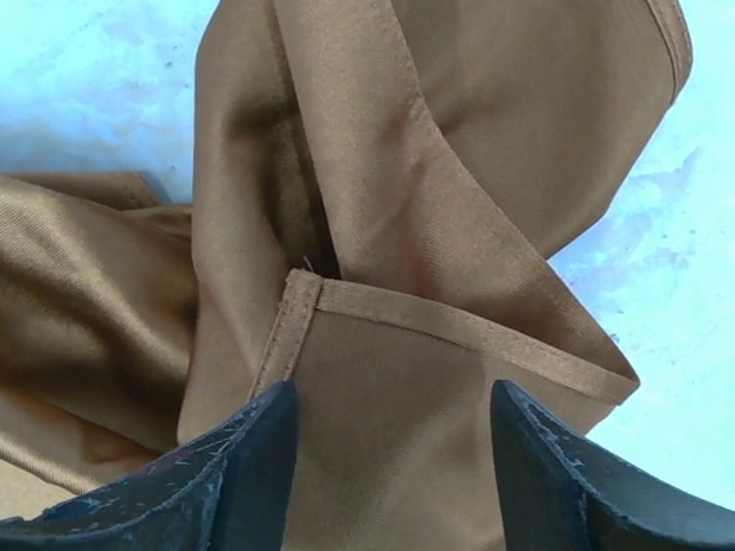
The side of the gripper that the cloth @ (x=67, y=316) is on is the left.
